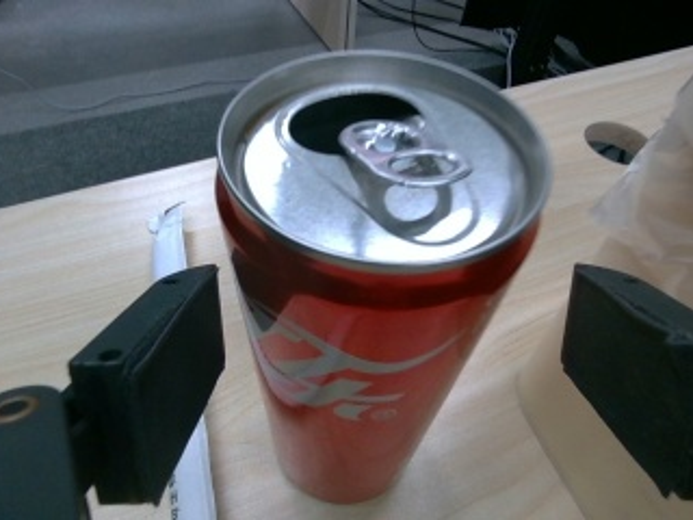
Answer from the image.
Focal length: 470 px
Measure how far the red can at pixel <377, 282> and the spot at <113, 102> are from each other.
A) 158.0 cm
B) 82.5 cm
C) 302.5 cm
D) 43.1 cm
A) 158.0 cm
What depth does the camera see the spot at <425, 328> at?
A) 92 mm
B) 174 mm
A) 92 mm
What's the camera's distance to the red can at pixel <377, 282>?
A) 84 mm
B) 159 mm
A) 84 mm
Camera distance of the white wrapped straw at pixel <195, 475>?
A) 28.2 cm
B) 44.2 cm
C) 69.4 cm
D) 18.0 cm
D) 18.0 cm
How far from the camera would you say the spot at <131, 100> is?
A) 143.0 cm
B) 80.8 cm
A) 143.0 cm
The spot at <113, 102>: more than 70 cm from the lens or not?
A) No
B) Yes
B) Yes
